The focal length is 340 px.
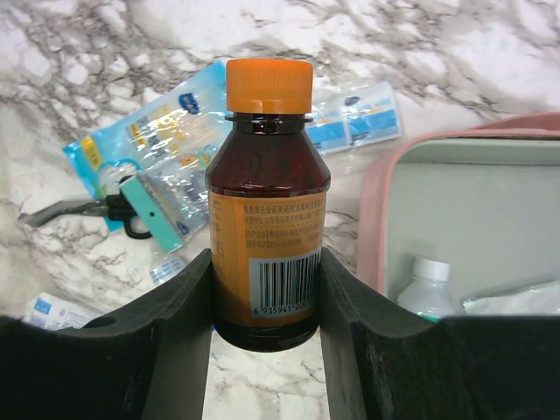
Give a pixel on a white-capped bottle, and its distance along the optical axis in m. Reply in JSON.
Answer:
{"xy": [426, 284], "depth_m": 0.289}

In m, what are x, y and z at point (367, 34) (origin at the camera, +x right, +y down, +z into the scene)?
(0.083, -0.174, 0.335)

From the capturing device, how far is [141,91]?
34.2cm

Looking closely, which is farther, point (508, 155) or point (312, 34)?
point (312, 34)

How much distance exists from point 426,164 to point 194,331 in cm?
29.2

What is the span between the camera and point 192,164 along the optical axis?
1.023 ft

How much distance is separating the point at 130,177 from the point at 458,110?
31.9 centimetres

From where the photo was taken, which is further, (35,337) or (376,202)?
(376,202)

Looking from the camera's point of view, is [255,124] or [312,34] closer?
[255,124]

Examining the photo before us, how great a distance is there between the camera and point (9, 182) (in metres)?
0.345

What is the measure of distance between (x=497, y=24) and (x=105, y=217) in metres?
0.426

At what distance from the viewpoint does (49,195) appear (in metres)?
0.343

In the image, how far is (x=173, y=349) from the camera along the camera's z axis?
0.270 ft

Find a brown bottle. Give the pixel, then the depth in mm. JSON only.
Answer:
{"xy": [267, 201], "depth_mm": 104}

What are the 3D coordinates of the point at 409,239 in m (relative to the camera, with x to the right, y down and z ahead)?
(0.123, 0.026, 0.330)

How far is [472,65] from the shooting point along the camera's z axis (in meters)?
0.331

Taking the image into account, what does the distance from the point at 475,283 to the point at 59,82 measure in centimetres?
45.6

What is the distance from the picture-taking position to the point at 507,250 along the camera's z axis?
1.055ft

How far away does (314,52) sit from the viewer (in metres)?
0.337
